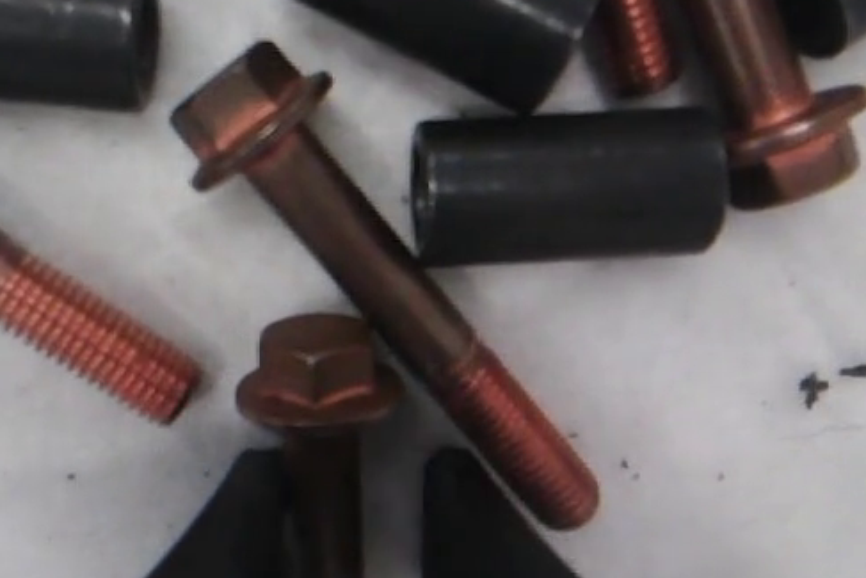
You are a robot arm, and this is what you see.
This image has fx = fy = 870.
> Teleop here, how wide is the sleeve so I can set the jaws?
0.018 m.
